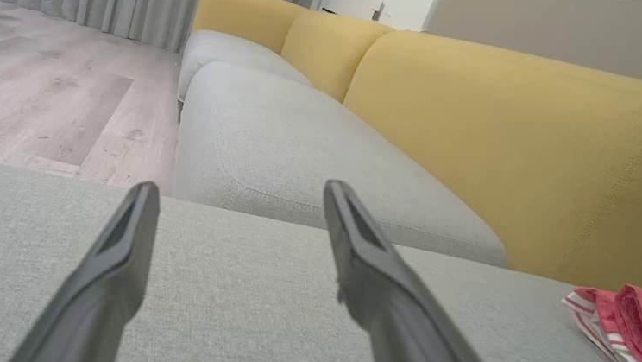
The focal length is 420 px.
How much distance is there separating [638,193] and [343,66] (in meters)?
1.220

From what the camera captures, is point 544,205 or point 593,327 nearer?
point 593,327

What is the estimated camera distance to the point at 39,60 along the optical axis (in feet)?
6.034

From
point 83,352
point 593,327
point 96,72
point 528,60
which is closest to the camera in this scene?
point 83,352

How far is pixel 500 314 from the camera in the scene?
43.5 cm

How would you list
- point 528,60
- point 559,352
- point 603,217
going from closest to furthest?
1. point 559,352
2. point 603,217
3. point 528,60

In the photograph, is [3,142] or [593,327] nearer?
[593,327]

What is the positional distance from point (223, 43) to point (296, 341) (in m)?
2.005

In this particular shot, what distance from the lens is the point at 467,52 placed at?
1202 millimetres

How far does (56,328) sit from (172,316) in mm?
210

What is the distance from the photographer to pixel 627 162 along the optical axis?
74.8cm

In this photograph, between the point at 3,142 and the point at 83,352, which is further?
the point at 3,142

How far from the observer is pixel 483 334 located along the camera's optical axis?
38.5 cm

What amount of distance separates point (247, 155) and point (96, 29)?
317.8 cm

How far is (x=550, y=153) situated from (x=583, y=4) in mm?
635

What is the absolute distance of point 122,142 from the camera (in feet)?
4.424

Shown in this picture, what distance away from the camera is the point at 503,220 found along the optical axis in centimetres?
89.9

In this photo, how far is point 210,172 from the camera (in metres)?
0.660

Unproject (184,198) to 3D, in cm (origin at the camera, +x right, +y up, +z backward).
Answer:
(-23.9, -3.1, -71.4)

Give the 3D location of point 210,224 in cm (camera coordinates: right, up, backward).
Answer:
(-10.4, -4.1, -38.9)

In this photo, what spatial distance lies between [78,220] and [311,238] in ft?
0.778

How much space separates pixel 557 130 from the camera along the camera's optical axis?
85.0cm

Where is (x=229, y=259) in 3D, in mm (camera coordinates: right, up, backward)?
(-75, -64, -340)
